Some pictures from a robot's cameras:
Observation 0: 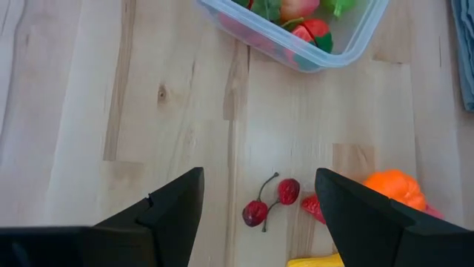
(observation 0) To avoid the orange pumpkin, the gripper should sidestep left.
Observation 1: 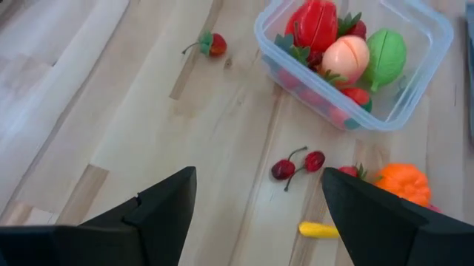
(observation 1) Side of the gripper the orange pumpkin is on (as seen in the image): right
